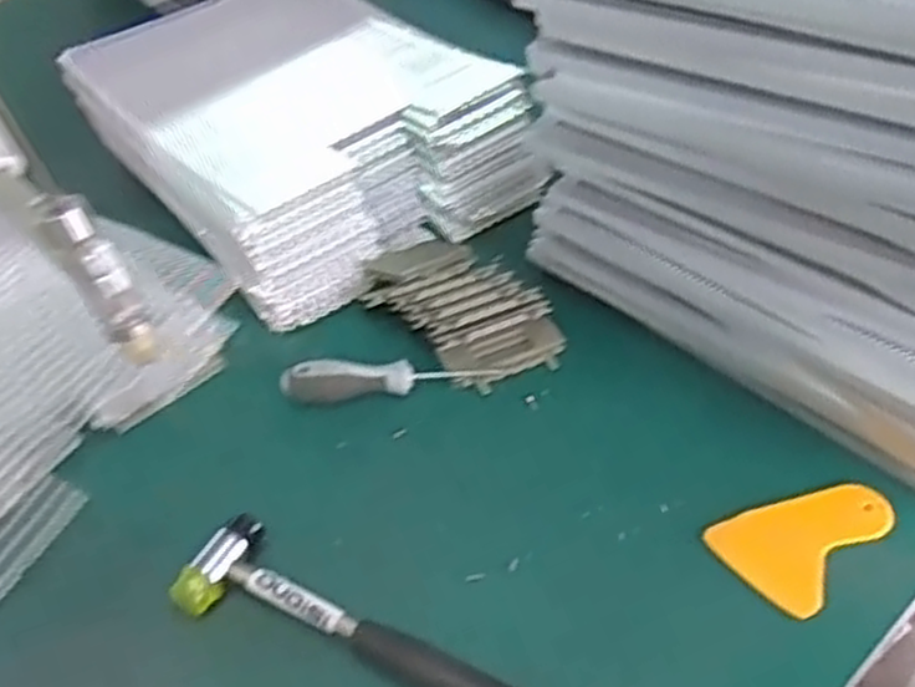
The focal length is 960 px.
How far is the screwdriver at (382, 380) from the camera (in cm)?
65.4
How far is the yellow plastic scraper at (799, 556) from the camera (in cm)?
55.6
